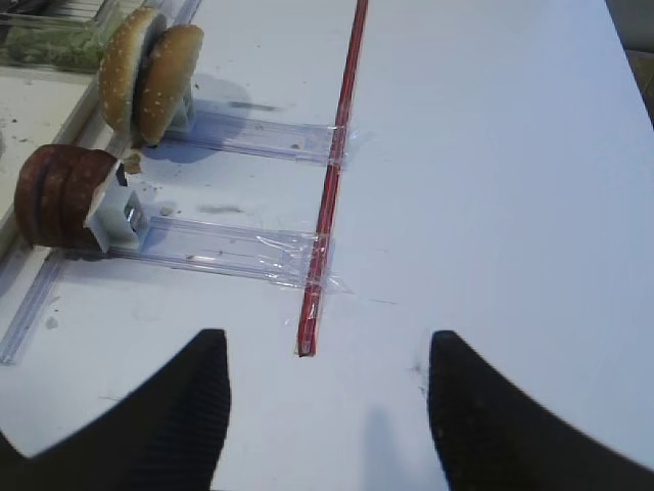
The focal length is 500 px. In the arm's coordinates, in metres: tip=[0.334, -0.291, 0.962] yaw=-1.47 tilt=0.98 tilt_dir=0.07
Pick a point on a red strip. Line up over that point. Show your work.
Red strip: pixel (308, 329)
Going straight down, the gripper lands at: (313, 481)
Error right in the image ≈ -0.005 m
Error up in the image ≈ 0.084 m
Image right, in the arm's axes = (cos(yaw), sin(yaw)) = (cos(-1.47), sin(-1.47)) = (0.101, -0.995)
Image up, in the arm's axes = (-sin(yaw), cos(yaw)) = (0.995, 0.101)
Move = error right × image right + error up × image up = -0.005 × (0.101, -0.995) + 0.084 × (0.995, 0.101) = (0.083, 0.013) m
Target = tip + move = (0.334, -0.291) + (0.083, 0.013) = (0.417, -0.278) m
Distance to move = √(0.083² + 0.013²) = 0.084 m
Lined up before the move (within 0.02 m)? 0.084 ≥ 0.02, so no
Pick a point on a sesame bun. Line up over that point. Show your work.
Sesame bun: pixel (165, 84)
Going straight down, the gripper lands at: (313, 481)
Error right in the image ≈ -0.100 m
Error up in the image ≈ 0.218 m
Image right, in the arm's axes = (cos(yaw), sin(yaw)) = (cos(-1.47), sin(-1.47)) = (0.101, -0.995)
Image up, in the arm's axes = (-sin(yaw), cos(yaw)) = (0.995, 0.101)
Move = error right × image right + error up × image up = -0.100 × (0.101, -0.995) + 0.218 × (0.995, 0.101) = (0.207, 0.122) m
Target = tip + move = (0.334, -0.291) + (0.207, 0.122) = (0.541, -0.169) m
Distance to move = √(0.207² + 0.122²) = 0.240 m
Lined up before the move (within 0.02 m)? 0.240 ≥ 0.02, so no
